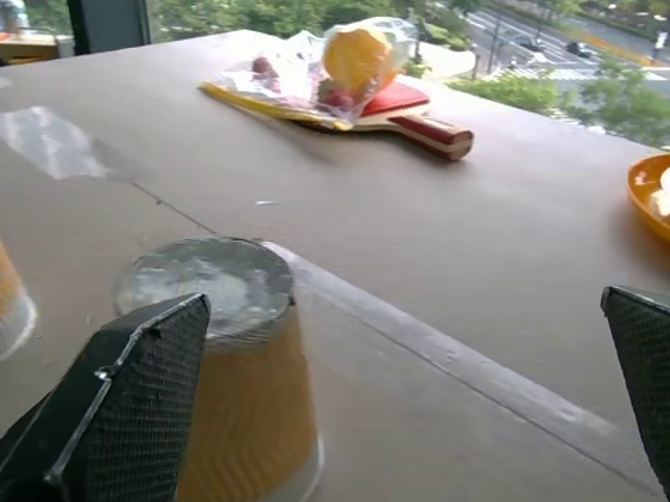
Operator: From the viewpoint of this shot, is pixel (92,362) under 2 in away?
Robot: No
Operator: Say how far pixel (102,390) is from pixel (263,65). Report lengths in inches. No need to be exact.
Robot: Approx. 23 in
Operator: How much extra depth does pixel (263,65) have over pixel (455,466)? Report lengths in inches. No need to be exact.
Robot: Approx. 16 in
